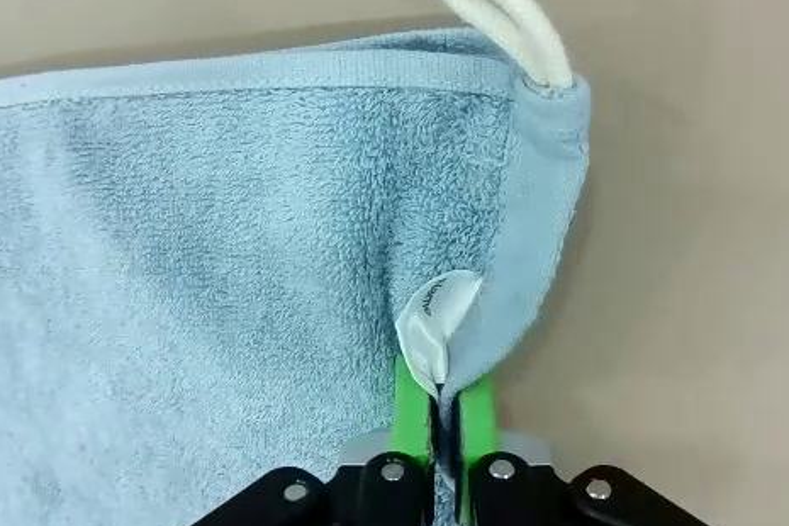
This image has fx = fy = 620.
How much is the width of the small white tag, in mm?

12 mm

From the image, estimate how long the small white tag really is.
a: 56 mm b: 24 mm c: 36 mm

b

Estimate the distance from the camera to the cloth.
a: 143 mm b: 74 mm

a

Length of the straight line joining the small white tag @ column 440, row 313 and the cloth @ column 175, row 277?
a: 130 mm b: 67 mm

b

